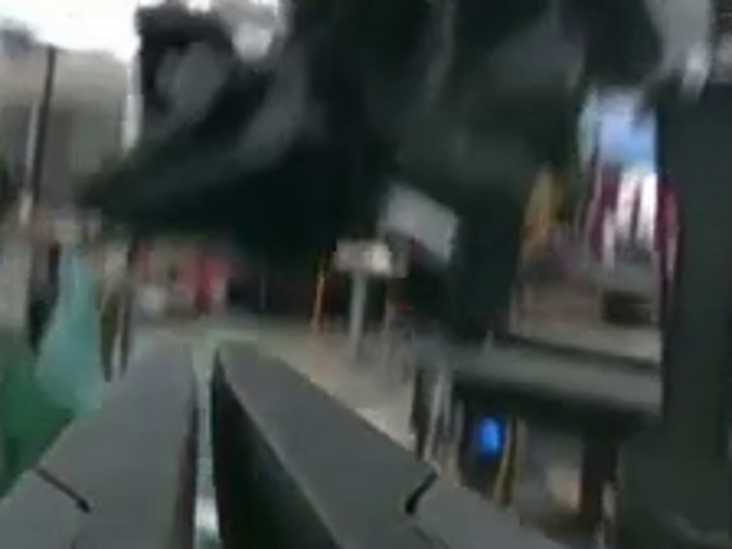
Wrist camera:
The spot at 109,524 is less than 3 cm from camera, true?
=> no
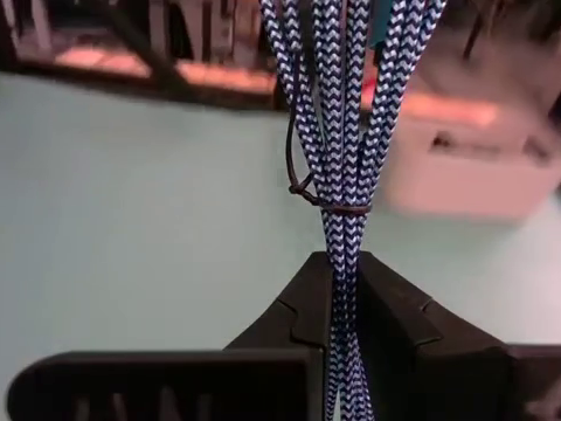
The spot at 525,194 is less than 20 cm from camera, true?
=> no
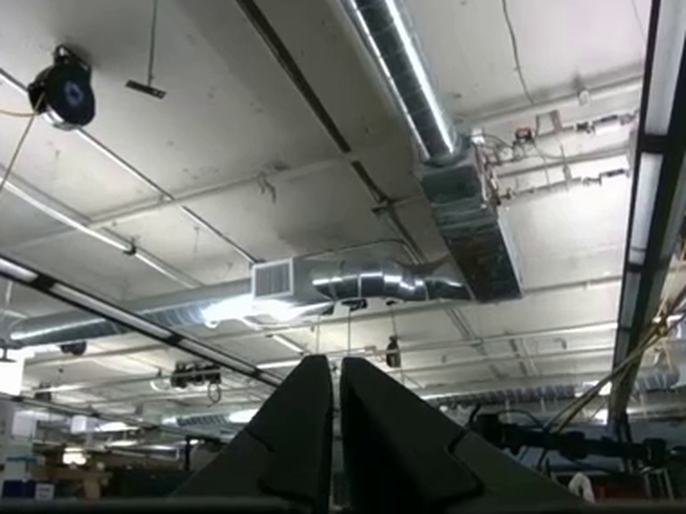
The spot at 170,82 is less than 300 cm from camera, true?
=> yes
